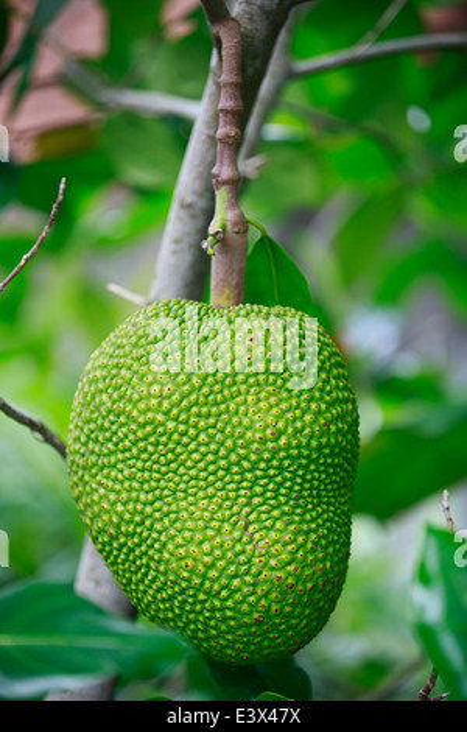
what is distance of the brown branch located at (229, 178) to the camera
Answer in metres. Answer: 0.979
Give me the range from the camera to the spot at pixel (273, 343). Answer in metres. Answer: 0.973
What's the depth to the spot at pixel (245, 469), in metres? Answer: 0.958
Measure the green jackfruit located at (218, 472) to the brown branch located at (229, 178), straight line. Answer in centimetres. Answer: 24.3
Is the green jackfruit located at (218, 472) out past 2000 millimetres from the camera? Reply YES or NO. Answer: NO
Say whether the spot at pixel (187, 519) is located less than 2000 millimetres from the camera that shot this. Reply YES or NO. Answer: YES
